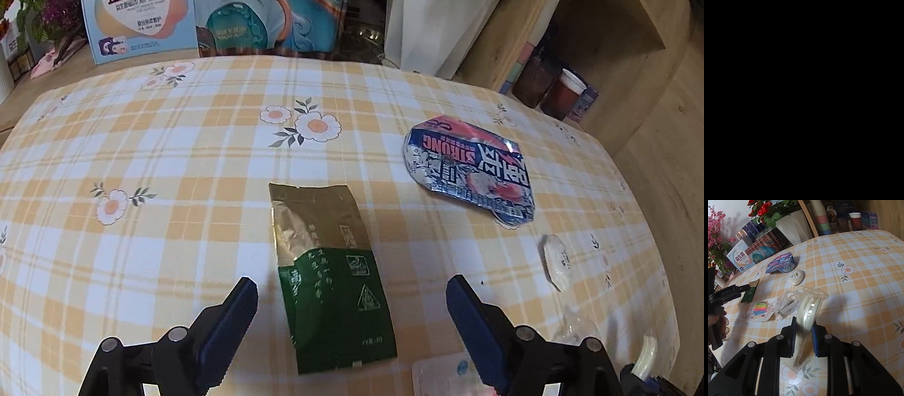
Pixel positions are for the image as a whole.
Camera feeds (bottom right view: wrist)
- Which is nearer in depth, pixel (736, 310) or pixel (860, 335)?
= pixel (860, 335)
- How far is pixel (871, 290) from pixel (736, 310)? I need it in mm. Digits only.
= 420
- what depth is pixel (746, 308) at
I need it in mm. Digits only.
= 252
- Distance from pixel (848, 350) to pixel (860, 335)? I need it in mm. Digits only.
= 62
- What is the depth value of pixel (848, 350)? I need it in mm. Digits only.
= 65
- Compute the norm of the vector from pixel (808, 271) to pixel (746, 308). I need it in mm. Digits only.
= 222
